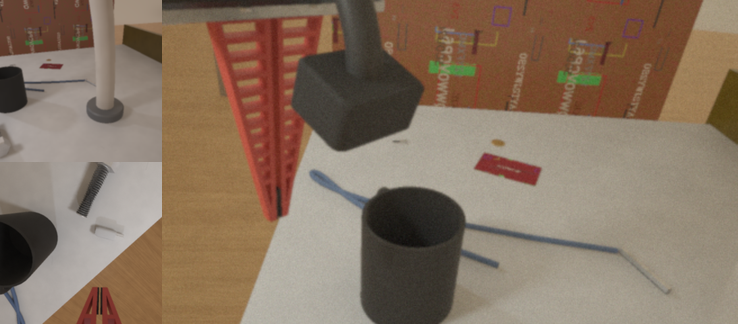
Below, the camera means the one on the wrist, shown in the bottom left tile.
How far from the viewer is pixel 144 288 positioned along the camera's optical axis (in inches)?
38.85

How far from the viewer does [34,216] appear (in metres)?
0.200

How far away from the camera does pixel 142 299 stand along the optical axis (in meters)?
1.018

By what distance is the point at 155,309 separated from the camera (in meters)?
1.034

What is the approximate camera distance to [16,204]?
23.1 cm

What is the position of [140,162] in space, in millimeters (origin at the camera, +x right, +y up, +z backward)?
(91, 123, -190)

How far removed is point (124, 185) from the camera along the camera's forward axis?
20.2cm

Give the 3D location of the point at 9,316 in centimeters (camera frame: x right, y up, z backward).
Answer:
(-15.2, -15.9, -30.4)

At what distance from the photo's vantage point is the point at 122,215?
0.708 feet

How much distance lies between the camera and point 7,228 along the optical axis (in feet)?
0.765

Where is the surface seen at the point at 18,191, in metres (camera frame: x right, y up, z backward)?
(-0.097, 0.081, -0.225)

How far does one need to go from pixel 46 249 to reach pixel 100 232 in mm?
89

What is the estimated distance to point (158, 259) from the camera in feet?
2.968
